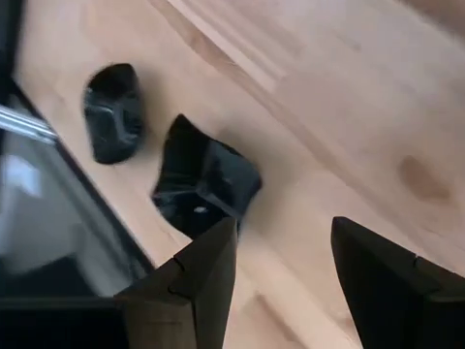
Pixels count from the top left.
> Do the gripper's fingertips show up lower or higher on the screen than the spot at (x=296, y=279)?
Higher.
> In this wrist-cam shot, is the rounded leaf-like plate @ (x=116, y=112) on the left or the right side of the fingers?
left
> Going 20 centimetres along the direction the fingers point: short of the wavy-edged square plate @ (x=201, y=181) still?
No.
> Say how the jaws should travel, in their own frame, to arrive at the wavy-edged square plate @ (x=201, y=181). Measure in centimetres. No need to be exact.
left 5, down 3, forward 12
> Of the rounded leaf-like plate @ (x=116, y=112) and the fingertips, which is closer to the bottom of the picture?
The fingertips.
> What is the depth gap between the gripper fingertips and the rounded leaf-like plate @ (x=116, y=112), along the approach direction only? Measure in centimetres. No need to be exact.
20
